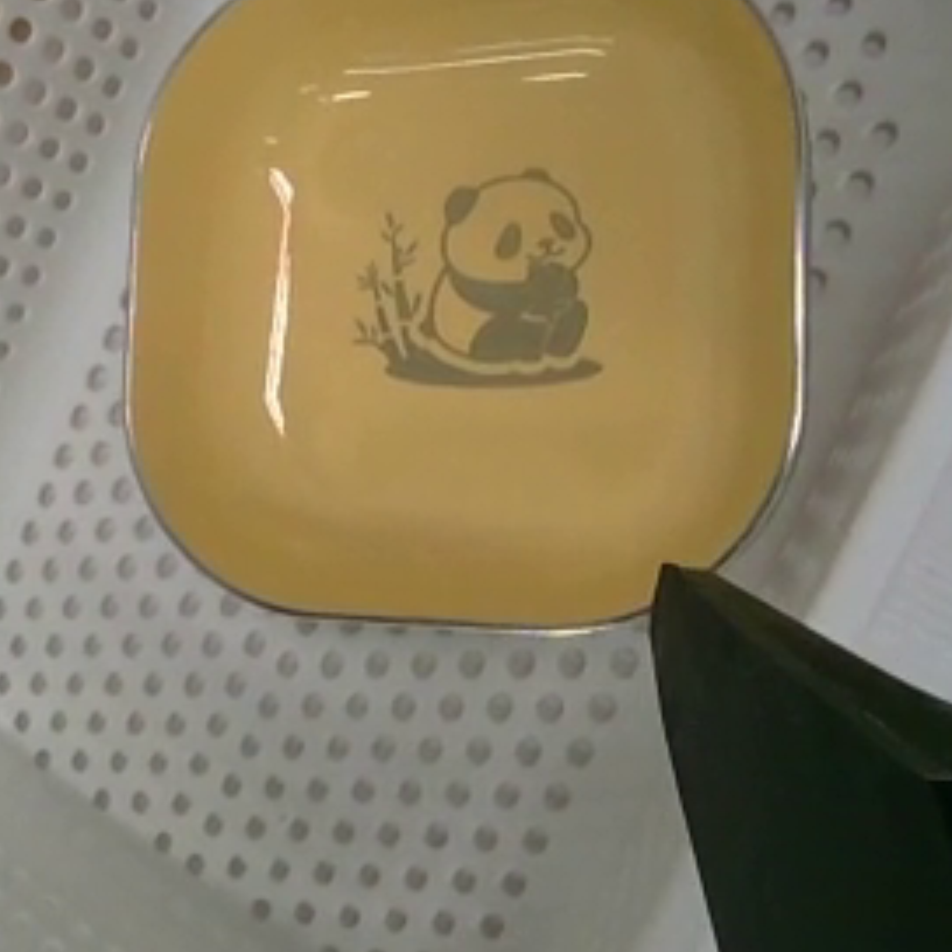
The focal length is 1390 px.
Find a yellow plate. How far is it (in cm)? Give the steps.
Position in the image: (463, 348)
Edge pixels: (135, 272), (800, 283)
Apparent size = √((800 − 135)² + (283 − 272)²) = 665 px
Real size ≈ 14.0 cm
Distance = focal length × real size ÷ apparent size = 1390 × 14.0 ÷ 665 = 29.3 cm
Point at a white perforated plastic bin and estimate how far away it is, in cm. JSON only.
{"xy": [239, 925], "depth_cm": 35.1}
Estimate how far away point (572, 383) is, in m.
0.294
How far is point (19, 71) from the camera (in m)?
0.339
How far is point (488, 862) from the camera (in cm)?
32.7
